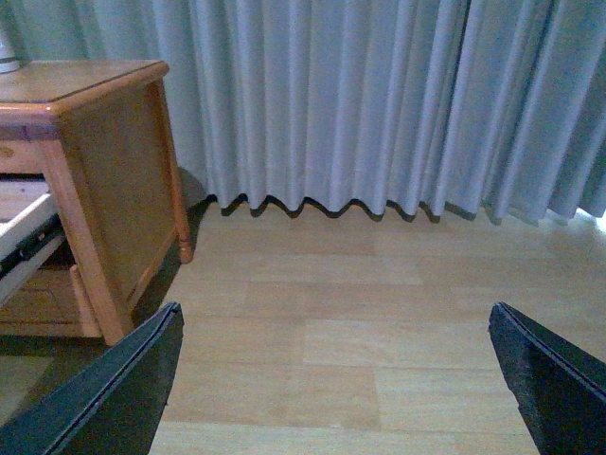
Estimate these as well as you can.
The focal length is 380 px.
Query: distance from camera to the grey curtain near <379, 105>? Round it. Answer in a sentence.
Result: The grey curtain near <379, 105> sits about 104 cm away.
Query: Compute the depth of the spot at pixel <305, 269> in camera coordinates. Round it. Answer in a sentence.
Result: The depth is 101 cm.
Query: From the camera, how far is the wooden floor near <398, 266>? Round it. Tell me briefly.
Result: Around 102 cm.
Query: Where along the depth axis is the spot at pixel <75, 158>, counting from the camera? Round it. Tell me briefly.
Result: 51 cm, roughly.
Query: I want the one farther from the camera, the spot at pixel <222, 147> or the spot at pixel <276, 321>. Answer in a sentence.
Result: My answer is the spot at pixel <222, 147>.
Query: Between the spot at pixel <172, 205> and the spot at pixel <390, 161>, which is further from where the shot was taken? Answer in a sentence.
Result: The spot at pixel <390, 161> is further.
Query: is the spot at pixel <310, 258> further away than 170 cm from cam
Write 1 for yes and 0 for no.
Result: 0
